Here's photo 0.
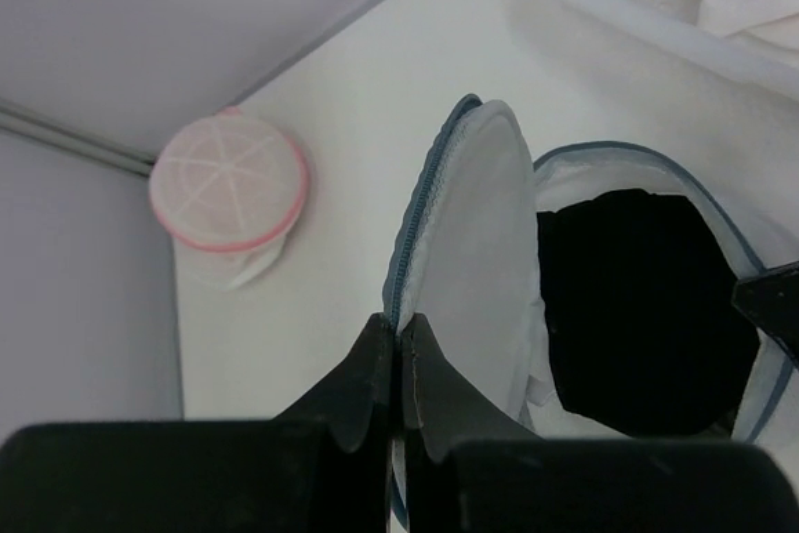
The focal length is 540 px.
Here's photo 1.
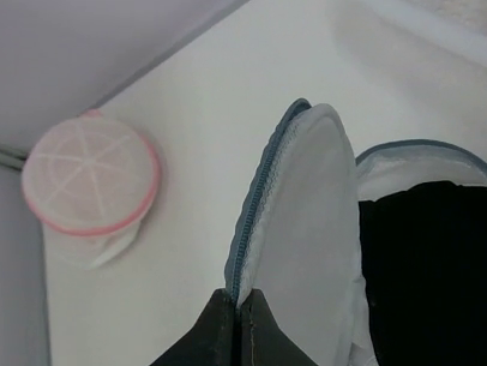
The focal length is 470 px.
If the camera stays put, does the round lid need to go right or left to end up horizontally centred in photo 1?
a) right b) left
a) right
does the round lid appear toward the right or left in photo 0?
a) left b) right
a) left
